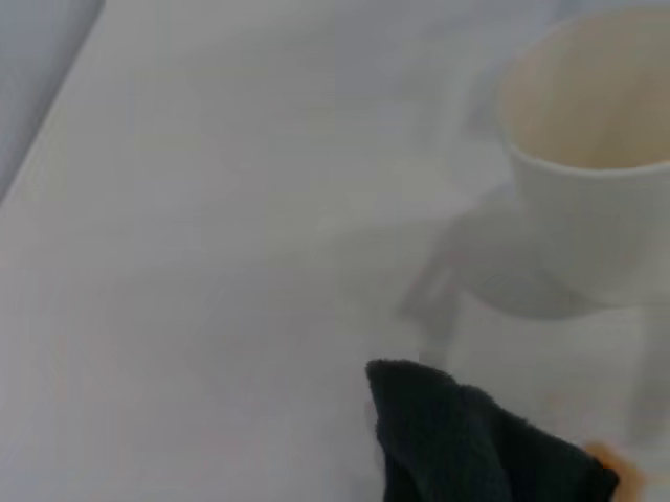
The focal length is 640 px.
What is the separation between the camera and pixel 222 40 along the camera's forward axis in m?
0.44

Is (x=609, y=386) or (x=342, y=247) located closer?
(x=609, y=386)

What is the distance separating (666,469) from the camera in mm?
194

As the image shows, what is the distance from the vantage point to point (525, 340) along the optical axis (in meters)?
0.23

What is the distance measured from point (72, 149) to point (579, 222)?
333 millimetres

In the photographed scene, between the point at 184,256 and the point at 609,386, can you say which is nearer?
the point at 609,386

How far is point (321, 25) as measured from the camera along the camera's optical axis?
0.41 metres

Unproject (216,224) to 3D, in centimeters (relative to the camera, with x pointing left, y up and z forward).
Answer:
(5.7, 1.5, 32.7)

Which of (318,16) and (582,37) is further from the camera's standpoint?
(318,16)

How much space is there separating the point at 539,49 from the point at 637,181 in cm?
6.1

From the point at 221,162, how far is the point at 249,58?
0.09 metres

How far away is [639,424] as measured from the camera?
20.4cm

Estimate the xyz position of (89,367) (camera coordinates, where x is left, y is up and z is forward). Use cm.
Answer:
(11.0, -5.3, 29.6)

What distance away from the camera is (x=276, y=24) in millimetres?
426

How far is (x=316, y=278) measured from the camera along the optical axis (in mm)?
283

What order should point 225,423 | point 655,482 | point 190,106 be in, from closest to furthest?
point 655,482, point 225,423, point 190,106

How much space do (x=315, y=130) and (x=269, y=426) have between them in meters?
0.17

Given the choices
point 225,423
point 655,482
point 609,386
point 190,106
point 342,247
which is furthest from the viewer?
point 190,106

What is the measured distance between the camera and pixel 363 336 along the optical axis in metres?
0.26

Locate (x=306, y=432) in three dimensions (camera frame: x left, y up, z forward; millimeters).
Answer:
(8, -67, 240)

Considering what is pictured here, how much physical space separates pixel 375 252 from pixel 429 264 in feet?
0.09

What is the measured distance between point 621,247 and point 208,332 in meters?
0.17

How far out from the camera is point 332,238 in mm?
295
